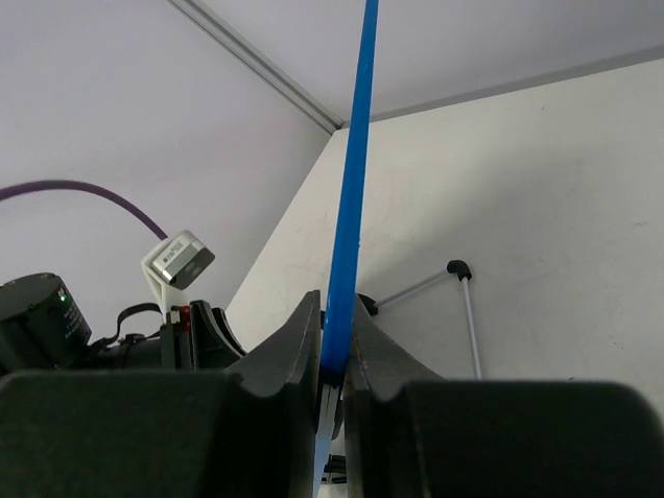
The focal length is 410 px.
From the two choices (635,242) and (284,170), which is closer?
(635,242)

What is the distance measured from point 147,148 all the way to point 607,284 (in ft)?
2.239

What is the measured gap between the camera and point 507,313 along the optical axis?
0.936 feet

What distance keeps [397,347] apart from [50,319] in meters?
0.270

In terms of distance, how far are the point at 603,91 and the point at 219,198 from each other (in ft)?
1.982

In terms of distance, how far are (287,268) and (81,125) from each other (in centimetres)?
40.1

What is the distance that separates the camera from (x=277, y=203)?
2.621 feet

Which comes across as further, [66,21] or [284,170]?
[284,170]

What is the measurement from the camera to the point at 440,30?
0.441 meters

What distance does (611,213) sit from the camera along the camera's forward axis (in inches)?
10.41

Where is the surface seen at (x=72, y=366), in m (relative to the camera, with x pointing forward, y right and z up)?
(0.288, -0.186, -0.084)

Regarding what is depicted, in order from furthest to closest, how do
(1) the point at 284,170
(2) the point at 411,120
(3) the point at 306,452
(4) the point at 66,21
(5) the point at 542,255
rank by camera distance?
(1) the point at 284,170
(4) the point at 66,21
(2) the point at 411,120
(5) the point at 542,255
(3) the point at 306,452

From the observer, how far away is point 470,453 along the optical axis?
0.030 meters

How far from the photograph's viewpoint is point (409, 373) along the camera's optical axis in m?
0.077

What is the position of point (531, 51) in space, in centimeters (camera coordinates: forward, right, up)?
(40.1, 19.7, 19.5)

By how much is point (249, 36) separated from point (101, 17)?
0.738 ft

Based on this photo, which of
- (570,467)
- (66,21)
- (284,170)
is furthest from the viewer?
(284,170)

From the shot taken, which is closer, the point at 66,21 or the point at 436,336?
the point at 436,336

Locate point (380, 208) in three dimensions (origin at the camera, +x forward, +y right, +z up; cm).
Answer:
(49.7, 5.9, 4.9)

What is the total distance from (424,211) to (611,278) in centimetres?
20.5

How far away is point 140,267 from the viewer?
2.343ft

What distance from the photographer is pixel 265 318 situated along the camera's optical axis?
588 mm

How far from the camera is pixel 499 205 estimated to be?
34.6cm
